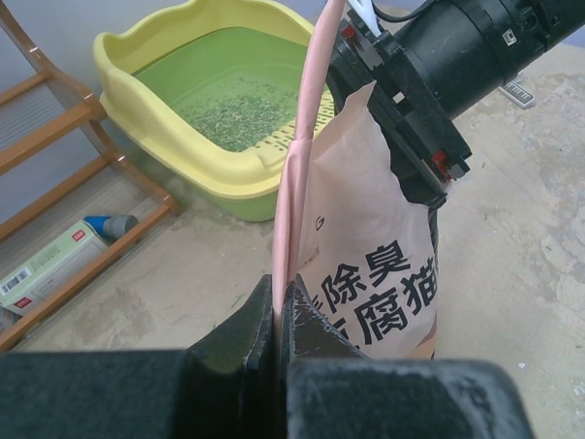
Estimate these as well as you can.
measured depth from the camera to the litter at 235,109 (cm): 60.7
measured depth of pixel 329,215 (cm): 16.2
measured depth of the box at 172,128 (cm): 41.1
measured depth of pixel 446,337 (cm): 35.2
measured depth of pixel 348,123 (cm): 15.8
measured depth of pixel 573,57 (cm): 56.6
